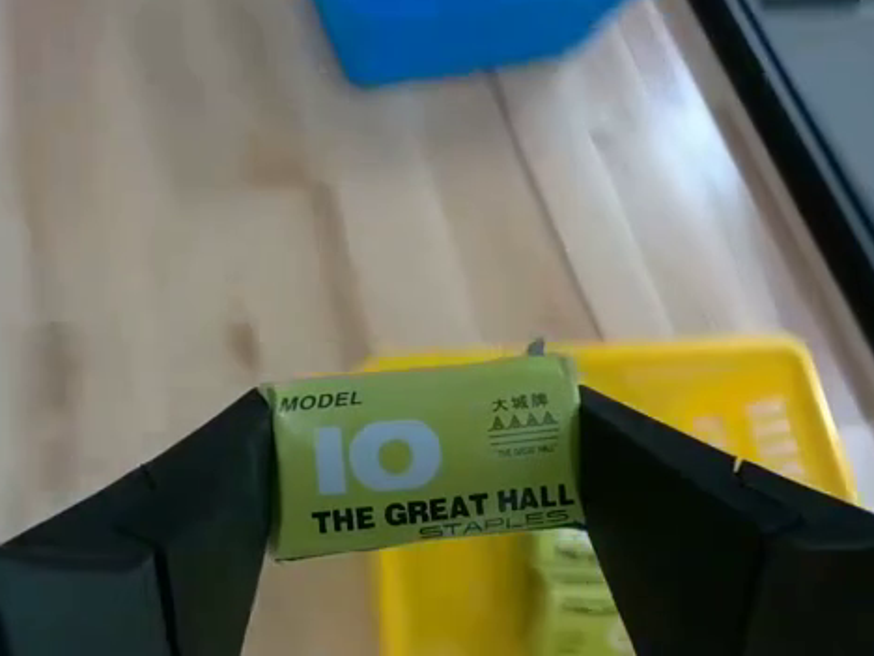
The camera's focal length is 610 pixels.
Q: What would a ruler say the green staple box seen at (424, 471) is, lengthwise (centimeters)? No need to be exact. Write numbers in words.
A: Five centimetres.
